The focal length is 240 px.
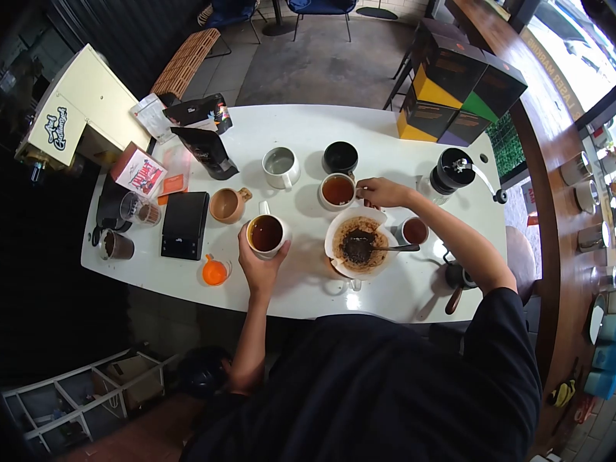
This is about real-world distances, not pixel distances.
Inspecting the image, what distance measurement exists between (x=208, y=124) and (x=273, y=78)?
1.714m

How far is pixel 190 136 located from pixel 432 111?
569 millimetres

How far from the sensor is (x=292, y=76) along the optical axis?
187.2 centimetres

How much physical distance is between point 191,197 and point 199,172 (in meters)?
0.094

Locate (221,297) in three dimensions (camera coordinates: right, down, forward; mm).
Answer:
(-218, 164, 549)

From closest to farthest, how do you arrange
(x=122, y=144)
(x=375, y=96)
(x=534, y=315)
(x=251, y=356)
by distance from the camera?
(x=251, y=356) → (x=122, y=144) → (x=534, y=315) → (x=375, y=96)

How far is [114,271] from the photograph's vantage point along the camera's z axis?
59.1 cm

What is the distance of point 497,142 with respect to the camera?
1042mm

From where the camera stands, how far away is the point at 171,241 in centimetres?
56.9

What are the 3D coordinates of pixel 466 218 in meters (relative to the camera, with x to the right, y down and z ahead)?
(0.437, -0.036, 0.548)

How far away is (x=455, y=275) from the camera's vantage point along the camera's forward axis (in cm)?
48.2

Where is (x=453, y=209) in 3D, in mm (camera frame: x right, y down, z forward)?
(397, -58, 557)

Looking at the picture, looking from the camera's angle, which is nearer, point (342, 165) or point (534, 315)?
point (342, 165)

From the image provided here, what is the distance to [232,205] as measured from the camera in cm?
57.9

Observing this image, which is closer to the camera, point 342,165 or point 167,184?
point 342,165

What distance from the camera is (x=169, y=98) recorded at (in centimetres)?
186.5

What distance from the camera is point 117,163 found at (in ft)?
1.669

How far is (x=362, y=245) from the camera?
409 millimetres

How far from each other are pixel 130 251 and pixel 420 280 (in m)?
0.828

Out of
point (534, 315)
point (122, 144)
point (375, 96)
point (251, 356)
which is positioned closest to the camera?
point (251, 356)

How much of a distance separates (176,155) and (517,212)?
8.027 feet

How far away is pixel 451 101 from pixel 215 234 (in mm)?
671

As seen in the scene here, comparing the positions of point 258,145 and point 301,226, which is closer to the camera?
point 301,226
